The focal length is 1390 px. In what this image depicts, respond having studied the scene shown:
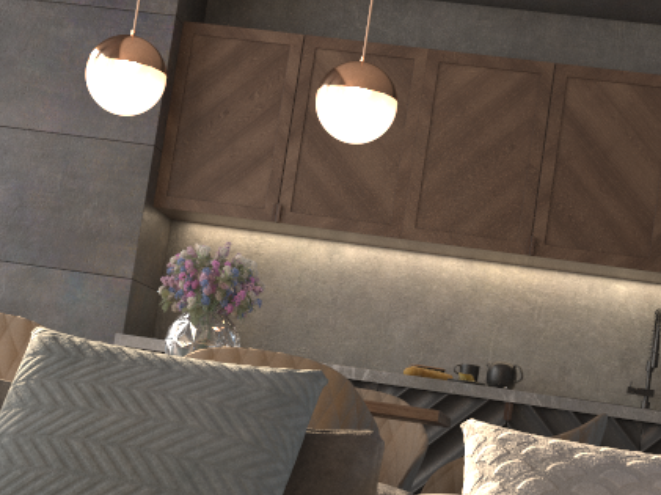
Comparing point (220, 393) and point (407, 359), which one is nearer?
point (220, 393)

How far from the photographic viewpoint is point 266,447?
2182mm

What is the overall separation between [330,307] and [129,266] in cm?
97

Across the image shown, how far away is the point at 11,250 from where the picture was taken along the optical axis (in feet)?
20.3

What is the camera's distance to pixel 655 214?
5.98m

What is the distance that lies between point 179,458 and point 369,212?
4.06 m

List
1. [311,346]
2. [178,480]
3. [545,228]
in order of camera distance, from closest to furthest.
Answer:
[178,480], [545,228], [311,346]

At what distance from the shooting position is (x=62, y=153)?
6.21 m

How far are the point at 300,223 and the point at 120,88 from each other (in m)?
2.19

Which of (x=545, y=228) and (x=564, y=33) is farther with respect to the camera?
(x=564, y=33)

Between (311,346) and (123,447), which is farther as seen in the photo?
(311,346)

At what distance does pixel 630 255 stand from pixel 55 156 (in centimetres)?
257

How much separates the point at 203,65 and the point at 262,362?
3.42m

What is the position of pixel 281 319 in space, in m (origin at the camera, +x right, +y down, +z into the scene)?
(-0.23, 0.34, 6.47)

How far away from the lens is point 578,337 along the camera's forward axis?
628 centimetres

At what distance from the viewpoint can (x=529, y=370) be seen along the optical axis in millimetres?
6289

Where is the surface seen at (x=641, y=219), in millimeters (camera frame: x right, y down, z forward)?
(1345, -121, 5987)

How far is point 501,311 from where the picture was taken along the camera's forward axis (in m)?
6.35

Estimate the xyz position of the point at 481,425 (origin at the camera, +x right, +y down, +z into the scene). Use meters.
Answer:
(0.26, 0.31, 2.40)

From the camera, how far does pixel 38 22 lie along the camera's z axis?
6320 millimetres

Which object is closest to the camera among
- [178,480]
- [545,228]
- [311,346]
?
[178,480]

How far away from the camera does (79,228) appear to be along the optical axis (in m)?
6.15

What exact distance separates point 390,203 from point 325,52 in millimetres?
752
